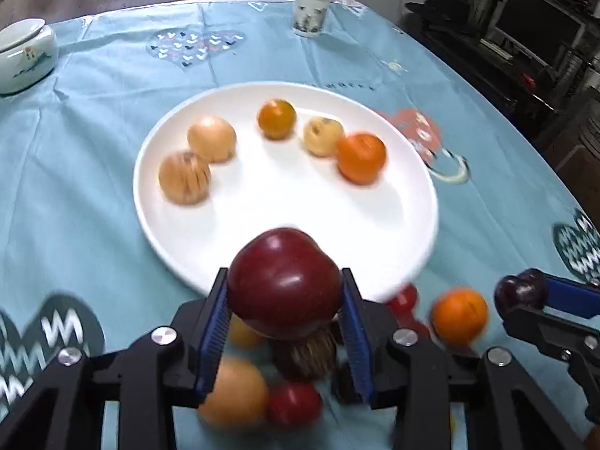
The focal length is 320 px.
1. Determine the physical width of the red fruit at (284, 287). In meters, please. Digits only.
0.035
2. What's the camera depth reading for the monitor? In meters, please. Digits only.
0.989
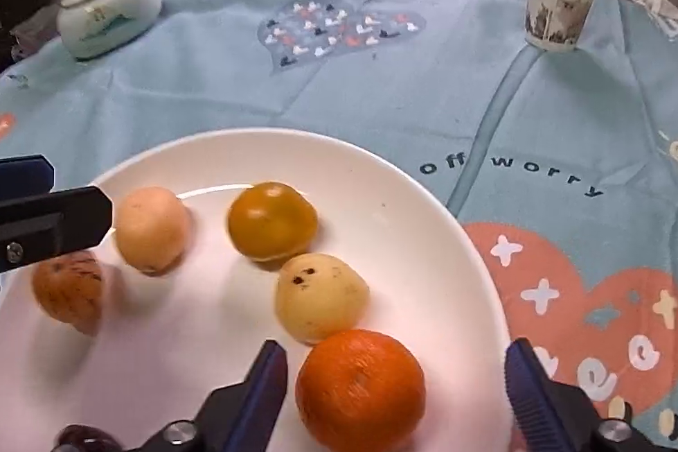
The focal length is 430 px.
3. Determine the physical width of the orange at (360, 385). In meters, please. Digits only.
0.044
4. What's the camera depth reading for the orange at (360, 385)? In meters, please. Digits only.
0.131
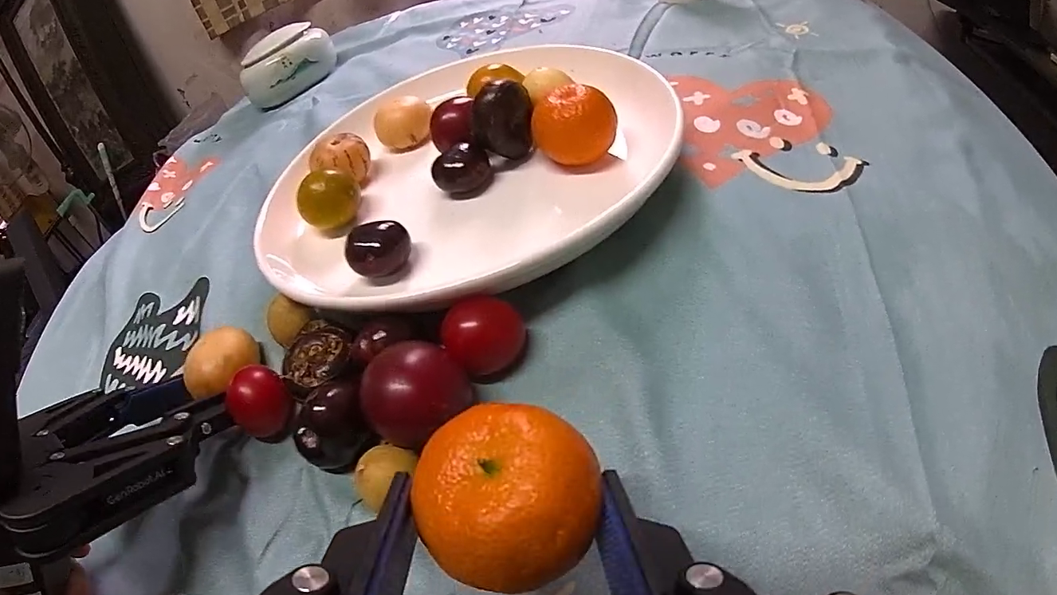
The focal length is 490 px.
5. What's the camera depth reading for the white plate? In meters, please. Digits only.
0.236
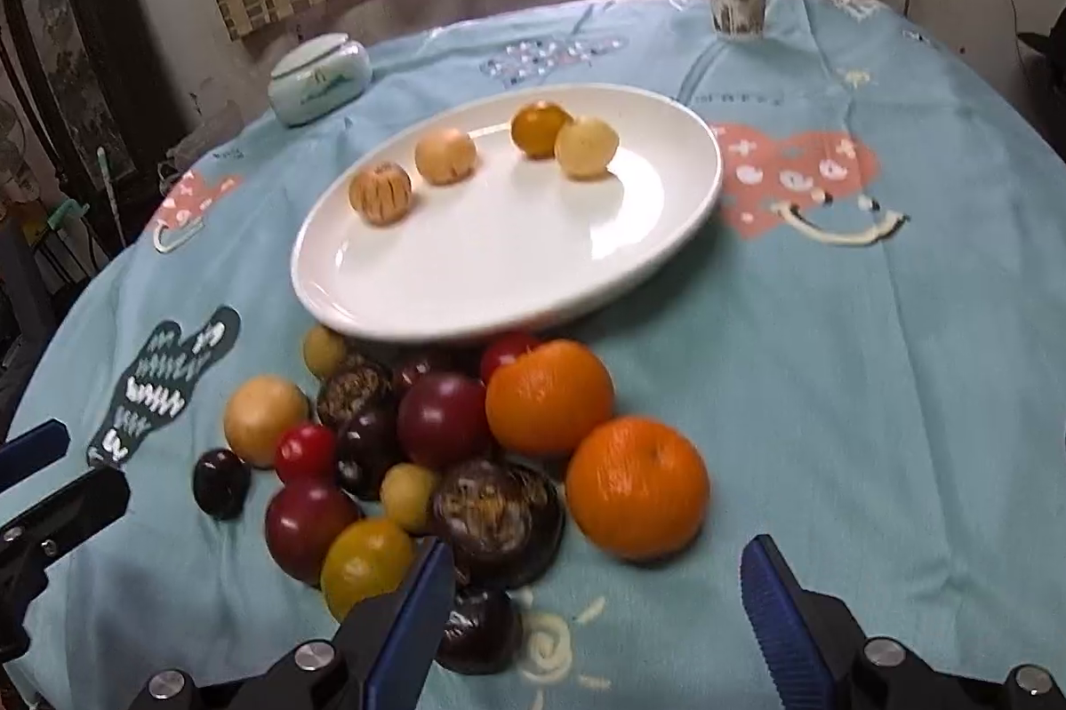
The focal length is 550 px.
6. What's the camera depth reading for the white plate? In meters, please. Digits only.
0.290
